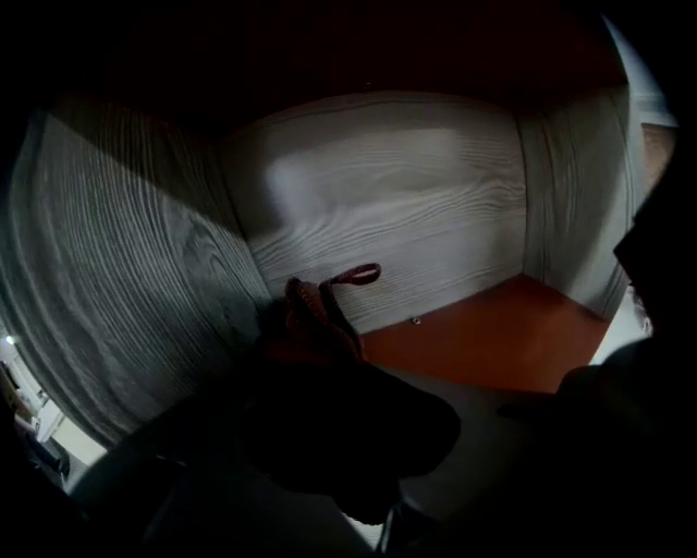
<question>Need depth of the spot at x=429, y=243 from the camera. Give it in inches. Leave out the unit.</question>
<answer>5.4</answer>
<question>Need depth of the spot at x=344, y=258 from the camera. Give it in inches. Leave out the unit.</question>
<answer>5.3</answer>
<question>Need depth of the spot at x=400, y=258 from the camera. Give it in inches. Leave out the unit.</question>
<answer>5.5</answer>
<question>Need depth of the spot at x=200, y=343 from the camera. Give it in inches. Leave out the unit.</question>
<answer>3.1</answer>
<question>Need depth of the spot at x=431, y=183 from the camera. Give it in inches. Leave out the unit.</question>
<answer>4.6</answer>
